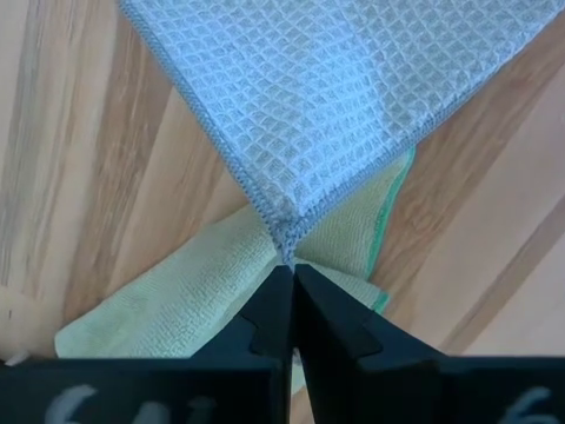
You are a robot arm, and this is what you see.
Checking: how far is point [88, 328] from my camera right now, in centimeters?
Close to 25.9 cm.
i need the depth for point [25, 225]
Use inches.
Somewhere near 9.7 in.
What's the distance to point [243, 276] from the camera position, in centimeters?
The camera is 16.7 cm from point [243, 276].
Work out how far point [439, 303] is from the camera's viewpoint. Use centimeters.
Roughly 24.9 cm.
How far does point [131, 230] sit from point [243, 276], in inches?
4.4 in or so.
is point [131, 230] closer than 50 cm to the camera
yes
